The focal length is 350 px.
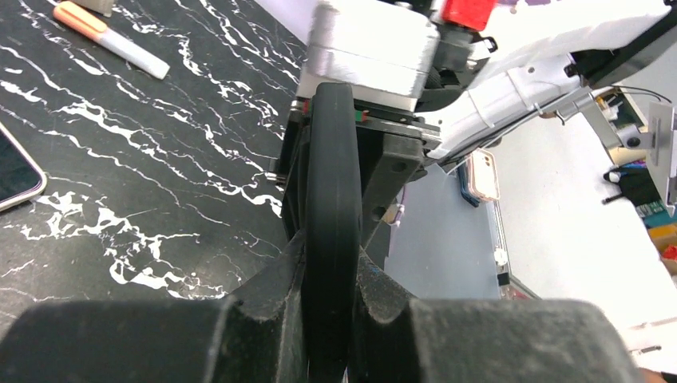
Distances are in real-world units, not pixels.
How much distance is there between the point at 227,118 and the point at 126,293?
0.254 meters

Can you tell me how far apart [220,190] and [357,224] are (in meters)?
0.358

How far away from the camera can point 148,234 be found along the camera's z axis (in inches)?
13.26

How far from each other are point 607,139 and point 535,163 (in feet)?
6.318

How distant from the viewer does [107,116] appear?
35.8cm

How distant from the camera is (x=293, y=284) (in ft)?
0.285

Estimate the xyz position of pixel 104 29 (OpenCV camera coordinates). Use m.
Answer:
(-0.253, -0.184, 0.378)

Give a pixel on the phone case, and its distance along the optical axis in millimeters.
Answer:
[482,174], 893 millimeters

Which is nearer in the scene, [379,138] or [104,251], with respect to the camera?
[379,138]

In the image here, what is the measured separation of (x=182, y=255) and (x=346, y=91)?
305mm

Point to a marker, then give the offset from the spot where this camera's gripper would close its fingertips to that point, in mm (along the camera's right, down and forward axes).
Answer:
(112, 40), offset (-245, -192, 234)

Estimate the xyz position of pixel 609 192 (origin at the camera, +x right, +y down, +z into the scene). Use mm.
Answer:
(1720, -14, 2114)

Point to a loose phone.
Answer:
[11,179]

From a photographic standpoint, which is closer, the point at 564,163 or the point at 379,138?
the point at 379,138

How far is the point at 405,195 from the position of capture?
2.252ft

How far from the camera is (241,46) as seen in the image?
21.46 inches

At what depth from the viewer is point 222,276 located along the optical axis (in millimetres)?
370

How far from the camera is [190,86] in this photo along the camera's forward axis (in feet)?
1.464

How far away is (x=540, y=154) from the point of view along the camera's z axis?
8.220 ft

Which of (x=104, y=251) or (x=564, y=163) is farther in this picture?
(x=564, y=163)
